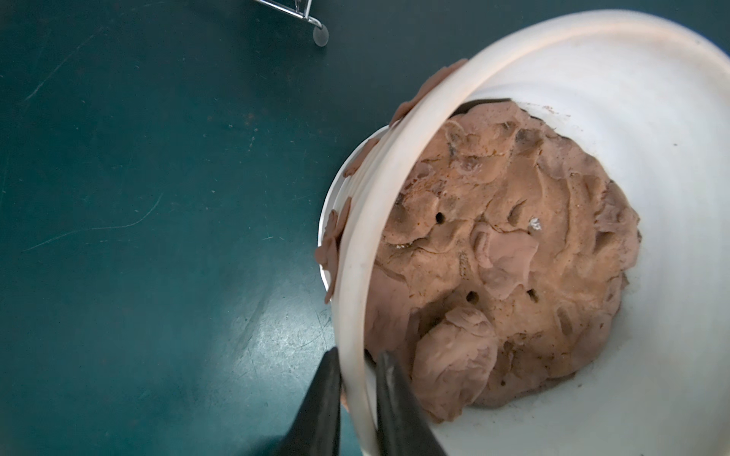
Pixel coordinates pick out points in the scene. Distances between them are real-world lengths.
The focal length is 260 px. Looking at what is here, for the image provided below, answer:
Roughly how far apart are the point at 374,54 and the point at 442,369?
0.784 feet

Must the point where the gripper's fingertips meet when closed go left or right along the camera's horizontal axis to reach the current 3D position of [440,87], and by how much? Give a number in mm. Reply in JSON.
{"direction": "right", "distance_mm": 23}

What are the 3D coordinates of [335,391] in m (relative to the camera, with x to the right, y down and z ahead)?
(-0.008, 0.048, 0.077)

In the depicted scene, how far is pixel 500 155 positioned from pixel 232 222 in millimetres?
212

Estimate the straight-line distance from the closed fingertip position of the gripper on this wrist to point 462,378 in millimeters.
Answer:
70

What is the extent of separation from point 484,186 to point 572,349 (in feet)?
0.386

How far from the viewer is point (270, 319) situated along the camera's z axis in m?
0.242

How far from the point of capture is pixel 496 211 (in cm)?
13.9

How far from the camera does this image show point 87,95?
200 mm

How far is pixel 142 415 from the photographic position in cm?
23.2

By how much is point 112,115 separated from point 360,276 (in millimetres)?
255

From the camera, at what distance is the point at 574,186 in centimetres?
14.7

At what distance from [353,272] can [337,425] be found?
0.139 feet

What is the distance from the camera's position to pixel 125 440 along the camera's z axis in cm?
23.2

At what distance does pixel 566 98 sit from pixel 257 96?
21.7 centimetres

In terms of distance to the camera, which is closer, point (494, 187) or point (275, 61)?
point (494, 187)

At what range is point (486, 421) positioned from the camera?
152mm

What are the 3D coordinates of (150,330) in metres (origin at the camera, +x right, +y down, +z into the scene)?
(-0.187, 0.090, 0.225)

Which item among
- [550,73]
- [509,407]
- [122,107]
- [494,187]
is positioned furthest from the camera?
[122,107]

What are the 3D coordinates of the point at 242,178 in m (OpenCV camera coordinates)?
(-0.106, -0.036, 0.225)

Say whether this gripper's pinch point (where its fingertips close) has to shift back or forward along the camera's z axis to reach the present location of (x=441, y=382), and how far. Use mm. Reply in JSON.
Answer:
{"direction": "forward", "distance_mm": 38}

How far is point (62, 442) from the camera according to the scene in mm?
224

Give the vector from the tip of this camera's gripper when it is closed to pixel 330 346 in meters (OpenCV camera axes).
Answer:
(-0.032, 0.065, 0.159)

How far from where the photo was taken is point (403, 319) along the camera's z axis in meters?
0.134

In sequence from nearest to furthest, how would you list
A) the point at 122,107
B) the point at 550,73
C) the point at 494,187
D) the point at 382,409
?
the point at 382,409, the point at 550,73, the point at 494,187, the point at 122,107

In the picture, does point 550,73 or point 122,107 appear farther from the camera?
point 122,107

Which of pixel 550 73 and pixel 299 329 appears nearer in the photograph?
pixel 550 73
